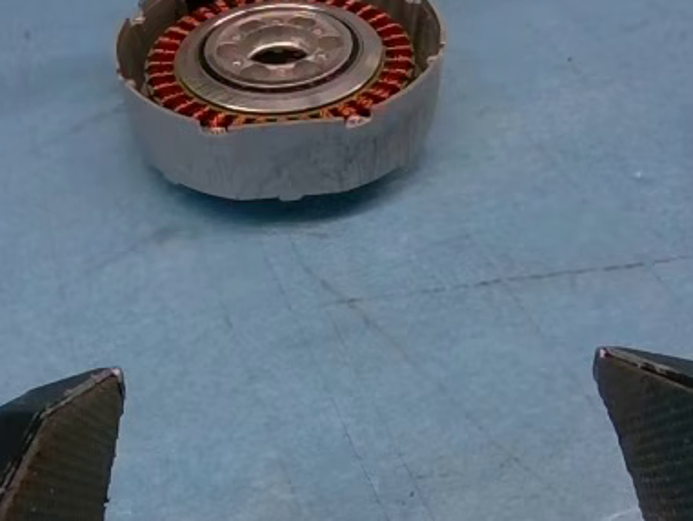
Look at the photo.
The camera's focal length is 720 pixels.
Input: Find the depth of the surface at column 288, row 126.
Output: 196 mm
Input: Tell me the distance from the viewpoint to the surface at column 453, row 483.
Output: 164 mm
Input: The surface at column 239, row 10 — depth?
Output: 239 mm
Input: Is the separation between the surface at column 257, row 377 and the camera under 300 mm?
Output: yes
